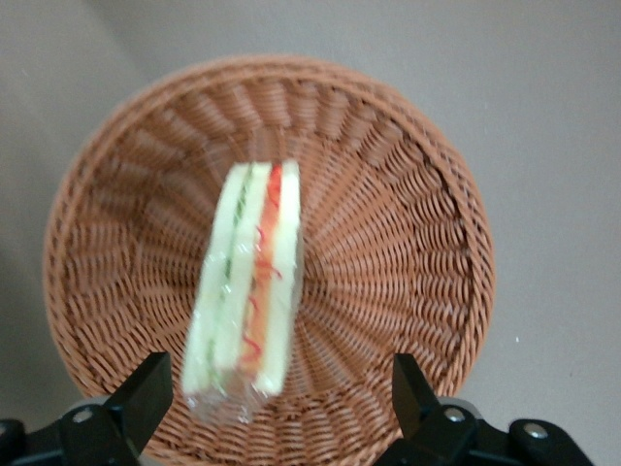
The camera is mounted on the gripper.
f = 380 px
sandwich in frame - 1.
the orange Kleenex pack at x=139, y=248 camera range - Not visible.
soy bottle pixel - No soy bottle in this image.
